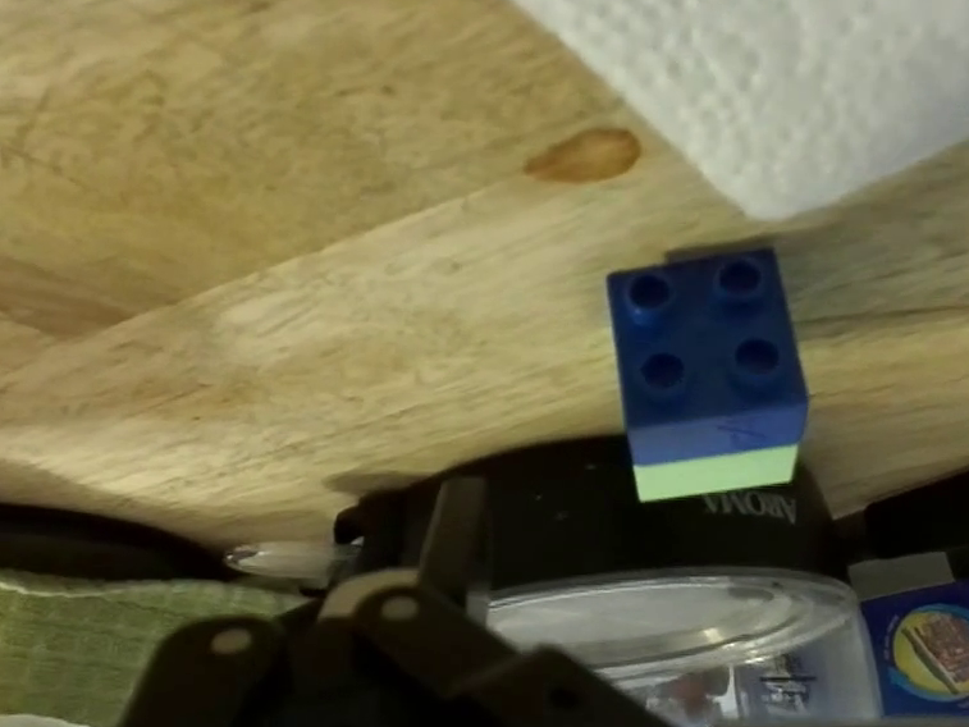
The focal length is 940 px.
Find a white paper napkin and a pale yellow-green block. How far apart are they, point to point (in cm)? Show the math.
White paper napkin: at (871, 39), depth: about 11.8 cm
Pale yellow-green block: at (717, 474), depth: about 18.8 cm
Offset across the image: about 6.0 cm
Depth offset = 18.8 - 11.8 = 7.0 cm
Distance = sqrt(offset across the image^2 + depth offset^2) = sqrt(6.0^2 + 7.0^2) = 9.2 cm
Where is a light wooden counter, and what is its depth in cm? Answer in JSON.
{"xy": [192, 154], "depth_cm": 13.4}
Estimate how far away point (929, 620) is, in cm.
40.4
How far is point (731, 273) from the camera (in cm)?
17.1
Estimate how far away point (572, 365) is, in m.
0.21
